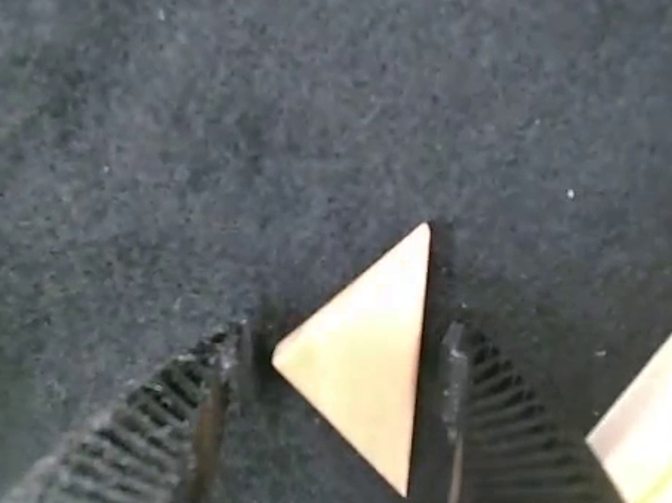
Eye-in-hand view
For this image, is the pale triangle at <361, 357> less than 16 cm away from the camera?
Yes
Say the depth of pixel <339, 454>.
12.9 cm
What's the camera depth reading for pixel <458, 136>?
11.6 cm
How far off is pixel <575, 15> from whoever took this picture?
11.2 cm
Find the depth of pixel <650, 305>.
12.4 cm
